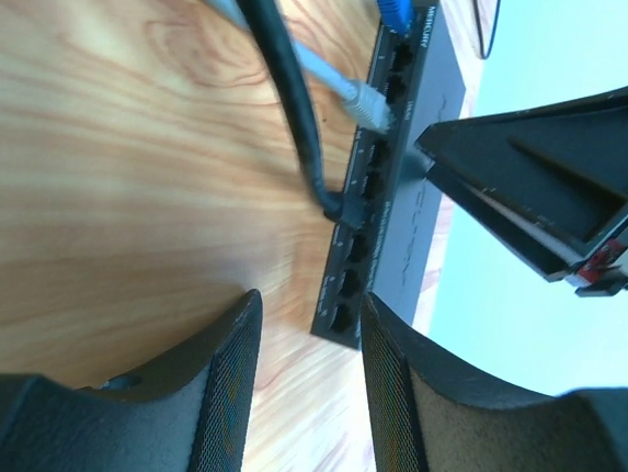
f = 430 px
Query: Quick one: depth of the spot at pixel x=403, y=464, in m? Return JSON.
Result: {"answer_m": 0.080}
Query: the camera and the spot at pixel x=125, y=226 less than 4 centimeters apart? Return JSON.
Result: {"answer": false}
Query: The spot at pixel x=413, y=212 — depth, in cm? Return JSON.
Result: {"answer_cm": 22.1}
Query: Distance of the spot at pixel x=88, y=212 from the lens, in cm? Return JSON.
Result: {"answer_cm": 8.8}
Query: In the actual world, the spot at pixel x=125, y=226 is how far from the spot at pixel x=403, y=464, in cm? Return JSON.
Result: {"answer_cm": 7.8}
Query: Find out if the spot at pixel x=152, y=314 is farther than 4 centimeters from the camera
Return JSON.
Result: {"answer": true}
